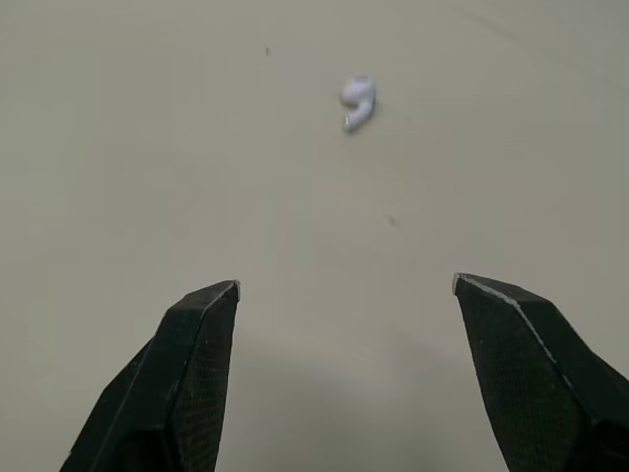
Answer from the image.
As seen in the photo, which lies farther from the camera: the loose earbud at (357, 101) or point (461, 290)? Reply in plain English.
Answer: The loose earbud at (357, 101) is the farther one.
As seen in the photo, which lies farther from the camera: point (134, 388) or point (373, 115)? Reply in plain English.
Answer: Point (373, 115) is the farther one.
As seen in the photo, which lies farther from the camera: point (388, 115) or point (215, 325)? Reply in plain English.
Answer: Point (388, 115) is the farther one.
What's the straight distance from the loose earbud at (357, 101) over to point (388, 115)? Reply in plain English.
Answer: 17 millimetres
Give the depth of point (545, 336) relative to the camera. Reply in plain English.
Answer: 68 millimetres.
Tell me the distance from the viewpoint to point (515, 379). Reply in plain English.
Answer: I'd estimate 73 millimetres.
